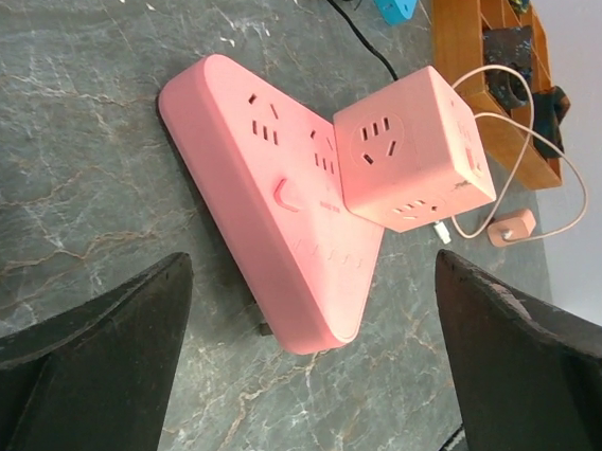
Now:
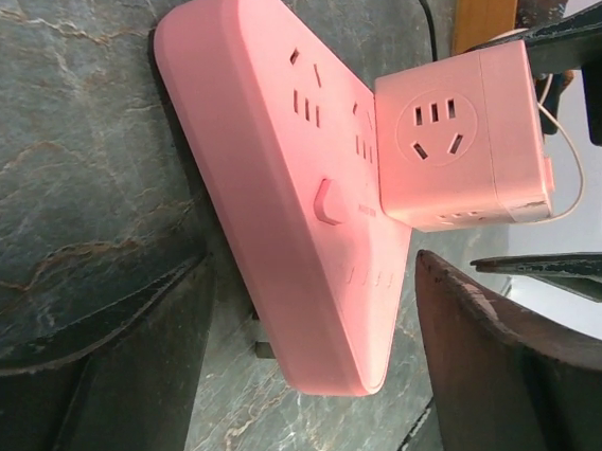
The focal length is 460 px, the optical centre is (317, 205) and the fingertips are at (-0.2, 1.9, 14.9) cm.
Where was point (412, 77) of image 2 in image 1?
[358, 108]
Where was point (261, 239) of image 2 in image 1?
[241, 226]
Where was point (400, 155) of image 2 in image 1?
[354, 165]
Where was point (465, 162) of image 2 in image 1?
[399, 160]
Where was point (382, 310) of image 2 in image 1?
[352, 283]
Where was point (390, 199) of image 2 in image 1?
[351, 199]
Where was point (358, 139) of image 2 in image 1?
[317, 155]
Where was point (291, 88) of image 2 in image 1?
[250, 119]
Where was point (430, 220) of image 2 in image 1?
[392, 216]
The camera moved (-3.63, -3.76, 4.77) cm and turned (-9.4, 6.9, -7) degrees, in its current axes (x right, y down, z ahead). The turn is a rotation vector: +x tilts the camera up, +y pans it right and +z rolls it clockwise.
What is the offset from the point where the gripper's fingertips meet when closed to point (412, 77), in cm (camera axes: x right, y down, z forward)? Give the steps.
Same point in image 1: (358, 108)
Lens distortion: small
Corrected for the turn = (358, 108) rotated by (9.4, -6.9, 7) degrees = (320, 29)
Disparity in x = 320 − 412 = -92 px
Pixels from centre = 320 − 317 = 3 px
Depth = (focal length × move right − pixels from centre × move ahead) ÷ disparity = (460 × (-3.63) − 3 × 4.77) ÷ (-92) = (-1669.8 − 14.31) ÷ (-92) = -1684.11 ÷ (-92) = 18.3 cm
Right of the camera = (x − centre x) × depth ÷ focal length = (412 − 317) × 18.3 ÷ 460 = 3.8 cm
Down from the camera = (y − centre y) × depth ÷ focal length = (77 − 205) × 18.3 ÷ 460 = -5.1 cm
From the fingertips = (right, down, depth) − fingertips = (3.8, -5.1, 18.3) − (-0.2, 1.9, 14.9) = (4.0, -7.0, 3.4) cm
Between the fingers? no
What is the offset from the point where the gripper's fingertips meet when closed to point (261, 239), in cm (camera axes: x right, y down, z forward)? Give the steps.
Same point in image 1: (241, 226)
Lens distortion: small
Corrected for the turn = (241, 226) rotated by (9.4, -6.9, 7) degrees = (184, 137)
Disparity in y = 137 − 239 = -102 px
Pixels from centre = 137 − 205 = -68 px
Depth = (focal length × move down − pixels from centre × move ahead) ÷ disparity = (460 × (-3.76) − (-68) × 4.77) ÷ (-102) = (-1729.6 − (-324.36)) ÷ (-102) = -1405.24 ÷ (-102) = 13.8 cm
Right of the camera = (x − centre x) × depth ÷ focal length = (261 − 317) × 13.8 ÷ 460 = -1.7 cm
Down from the camera = (y − centre y) × depth ÷ focal length = (239 − 205) × 13.8 ÷ 460 = 1.0 cm
From the fingertips = (right, down, depth) − fingertips = (-1.7, 1.0, 13.8) − (-0.2, 1.9, 14.9) = (-1.5, -0.9, -1.1) cm
Between the fingers? maybe
